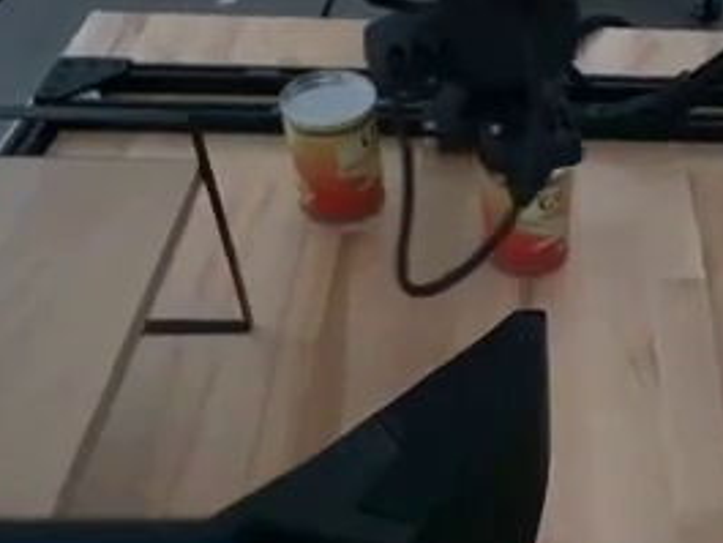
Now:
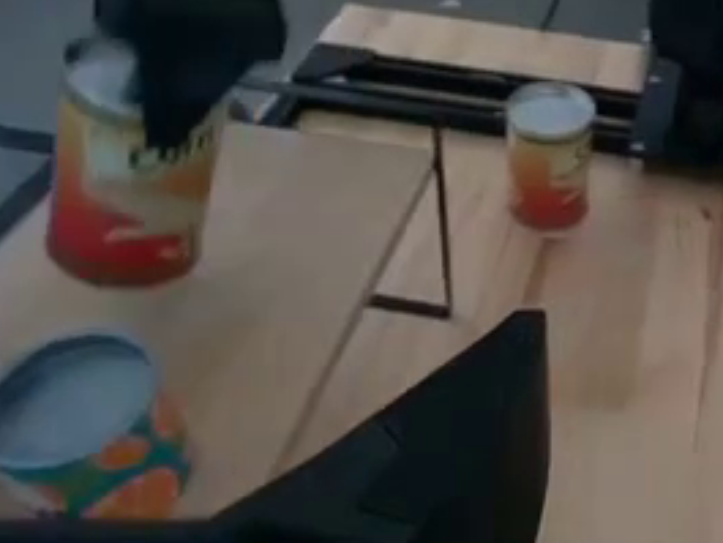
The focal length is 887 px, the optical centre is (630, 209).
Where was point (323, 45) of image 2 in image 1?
[68, 59]
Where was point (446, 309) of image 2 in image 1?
[244, 323]
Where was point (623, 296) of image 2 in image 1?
[433, 279]
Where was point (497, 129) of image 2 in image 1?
[276, 126]
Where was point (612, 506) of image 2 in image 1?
hidden
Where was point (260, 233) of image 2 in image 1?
[3, 275]
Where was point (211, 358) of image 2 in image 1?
out of view
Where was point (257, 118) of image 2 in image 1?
out of view
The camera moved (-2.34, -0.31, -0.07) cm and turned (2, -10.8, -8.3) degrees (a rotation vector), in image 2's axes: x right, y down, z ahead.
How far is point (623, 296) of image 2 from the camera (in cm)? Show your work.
Same point in image 1: (433, 279)
Lens distortion: small
Corrected for the turn = (433, 279) rotated by (-2, 10.8, 8.3) degrees = (592, 292)
Parallax in x = 592 - 623 = -31 px
Pixels from centre = 592 - 630 = -38 px
Depth = (focal length * move right - pixels from centre * move ahead) / parallax = (887 * (-2.34) - (-38) * (-0.07)) / (-31) = (-2075.58 - 2.66) / (-31) = -2078.24 / (-31) = 67.0 cm
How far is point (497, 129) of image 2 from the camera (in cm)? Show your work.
Same point in image 1: (276, 126)
Lens distortion: small
Corrected for the turn = (276, 126) rotated by (-2, 10.8, 8.3) degrees = (471, 125)
Parallax in x = 471 - 497 = -26 px
Pixels from centre = 471 - 630 = -159 px
Depth = (focal length * move right - pixels from centre * move ahead) / parallax = (887 * (-2.34) - (-159) * (-0.07)) / (-26) = (-2075.58 - 11.13) / (-26) = -2086.71 / (-26) = 80.3 cm
